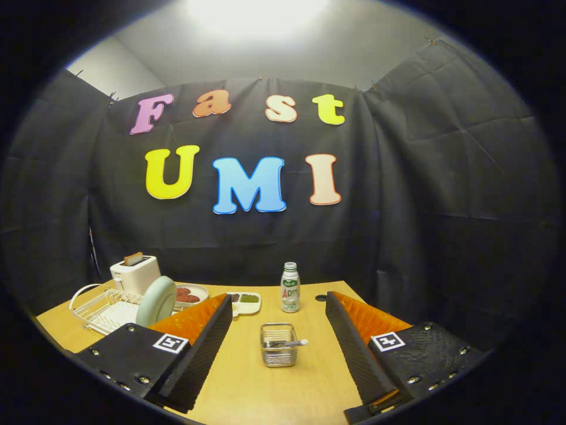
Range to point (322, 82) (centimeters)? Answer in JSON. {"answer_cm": 103.5}
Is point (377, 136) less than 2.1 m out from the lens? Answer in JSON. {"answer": true}
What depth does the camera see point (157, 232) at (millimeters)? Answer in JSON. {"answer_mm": 810}
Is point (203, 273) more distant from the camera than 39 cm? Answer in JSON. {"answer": true}
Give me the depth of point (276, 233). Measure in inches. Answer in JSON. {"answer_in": 36.3}
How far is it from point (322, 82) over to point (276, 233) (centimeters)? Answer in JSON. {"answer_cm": 120.8}
